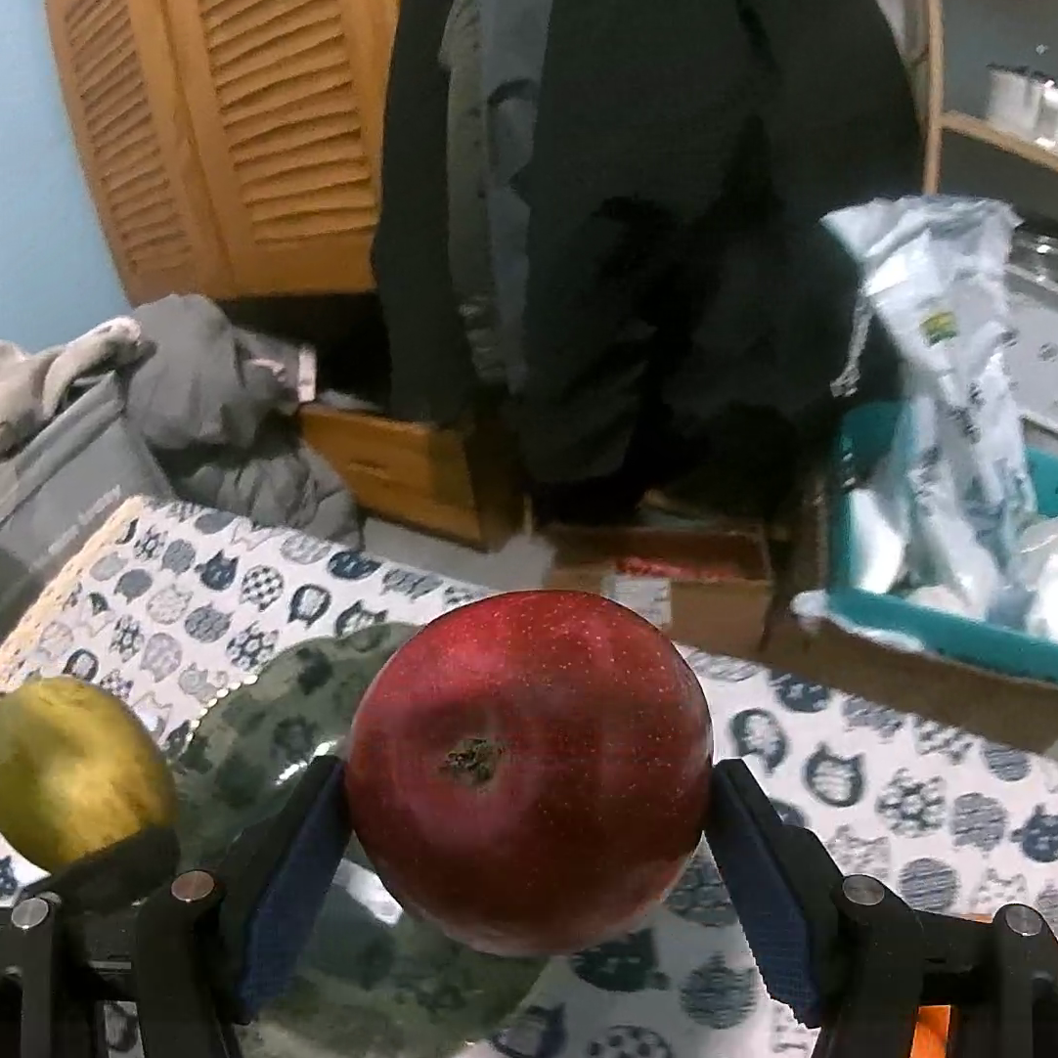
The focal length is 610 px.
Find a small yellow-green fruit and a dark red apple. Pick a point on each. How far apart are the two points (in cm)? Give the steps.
Small yellow-green fruit: pixel (72, 773), depth ≈ 12.8 cm
Dark red apple: pixel (529, 756), depth ≈ 8.7 cm
Offset across the image ≈ 12.8 cm
Depth offset = 12.8 - 8.7 = 4.1 cm
Straight-line distance = √(offset across the image² + depth offset²) = √(12.8² + 4.1²) = 13.4 cm
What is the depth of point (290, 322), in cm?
87.2
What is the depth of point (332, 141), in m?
0.497
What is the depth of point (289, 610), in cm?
40.7
